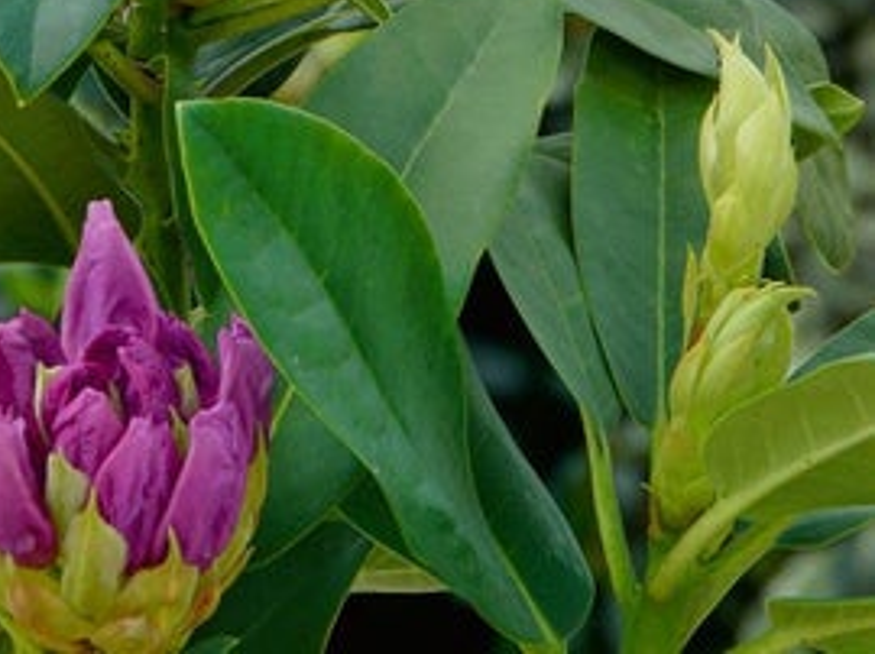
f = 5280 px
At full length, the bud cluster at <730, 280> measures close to 3 inches.
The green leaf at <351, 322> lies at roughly 31 inches from the camera.
